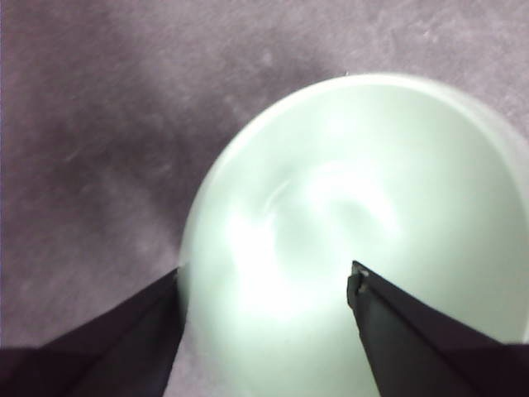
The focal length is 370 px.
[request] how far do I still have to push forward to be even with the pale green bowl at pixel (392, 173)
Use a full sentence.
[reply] Ignoring sideways offset, the pale green bowl is ahead of the fingertips along the gripper's axis by 7.4 cm.
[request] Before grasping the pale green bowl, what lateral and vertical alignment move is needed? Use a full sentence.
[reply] Getting the TCP in line with the pale green bowl takes 6.4 cm to the right and 1.5 cm up.
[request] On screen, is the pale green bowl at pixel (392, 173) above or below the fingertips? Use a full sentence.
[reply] The pale green bowl at pixel (392, 173) appears above the fingertips in the picture.
